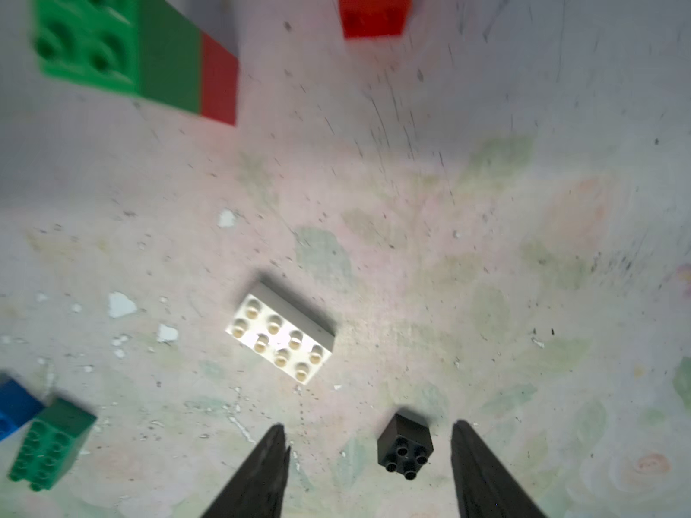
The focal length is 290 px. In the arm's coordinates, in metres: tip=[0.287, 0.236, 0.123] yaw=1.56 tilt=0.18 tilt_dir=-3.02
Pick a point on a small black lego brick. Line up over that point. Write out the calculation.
Small black lego brick: at (405, 445)
Going straight down, the gripper lands at: (368, 295)
Offset right in the picture ≈ 0.029 m
Offset up in the picture ≈ -0.102 m
Picture right, in the arm's axes = (cos(yaw), sin(yaw)) = (cos(1.56), sin(1.56)) = (0.011, 1.000)
Picture up, in the arm's axes = (-sin(yaw), cos(yaw)) = (-1.000, 0.011)
Move = offset right × picture right + offset up × picture up = 0.029 × (0.011, 1.000) + (-0.102) × (-1.000, 0.011) = (0.102, 0.028) m
Target = tip + move = (0.287, 0.236) + (0.102, 0.028) = (0.389, 0.264) m
Length of the move = √(0.102² + 0.028²) = 0.106 m
Lined up before moving (within 0.02 m)? 0.106 ≥ 0.02, so no
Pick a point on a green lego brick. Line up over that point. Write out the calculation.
Green lego brick: at (60, 428)
Going straight down, the gripper lands at: (368, 295)
Offset right in the picture ≈ -0.229 m
Offset up in the picture ≈ -0.094 m
Picture right, in the arm's axes = (cos(yaw), sin(yaw)) = (cos(1.56), sin(1.56)) = (0.011, 1.000)
Picture up, in the arm's axes = (-sin(yaw), cos(yaw)) = (-1.000, 0.011)
Move = offset right × picture right + offset up × picture up = -0.229 × (0.011, 1.000) + (-0.094) × (-1.000, 0.011) = (0.091, -0.230) m
Target = tip + move = (0.287, 0.236) + (0.091, -0.230) = (0.378, 0.006) m
Length of the move = √(0.091² + (-0.230)²) = 0.247 m
Lined up before moving (within 0.02 m)? 0.247 ≥ 0.02, so no
